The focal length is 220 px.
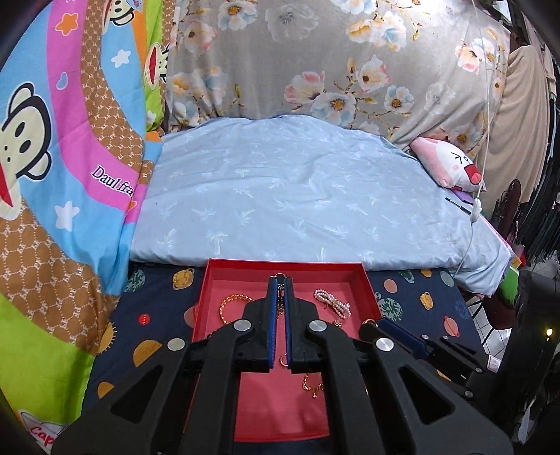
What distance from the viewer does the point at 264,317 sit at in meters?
0.09

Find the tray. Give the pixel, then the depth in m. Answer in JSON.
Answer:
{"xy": [203, 301], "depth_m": 0.261}

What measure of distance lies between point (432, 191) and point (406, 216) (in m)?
0.35

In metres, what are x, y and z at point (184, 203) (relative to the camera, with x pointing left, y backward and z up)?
(0.197, -0.410, 0.050)

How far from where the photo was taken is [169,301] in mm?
285

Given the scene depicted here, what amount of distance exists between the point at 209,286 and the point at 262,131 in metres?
0.73

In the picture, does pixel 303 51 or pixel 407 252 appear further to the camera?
pixel 303 51

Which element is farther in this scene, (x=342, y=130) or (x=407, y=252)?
(x=342, y=130)

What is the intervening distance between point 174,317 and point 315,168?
0.55m

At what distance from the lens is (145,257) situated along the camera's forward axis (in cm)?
31.0

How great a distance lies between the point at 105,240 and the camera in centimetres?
27.0

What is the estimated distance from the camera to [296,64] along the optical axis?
2.437 ft

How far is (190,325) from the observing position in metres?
0.26

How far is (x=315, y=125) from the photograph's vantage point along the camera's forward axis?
916 millimetres

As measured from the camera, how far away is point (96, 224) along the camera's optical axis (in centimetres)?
27.4

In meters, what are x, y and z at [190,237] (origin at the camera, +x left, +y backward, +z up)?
(0.153, -0.347, -0.016)

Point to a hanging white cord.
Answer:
(476, 207)

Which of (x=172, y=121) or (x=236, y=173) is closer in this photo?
(x=236, y=173)

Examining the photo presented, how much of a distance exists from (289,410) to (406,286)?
12.12 inches
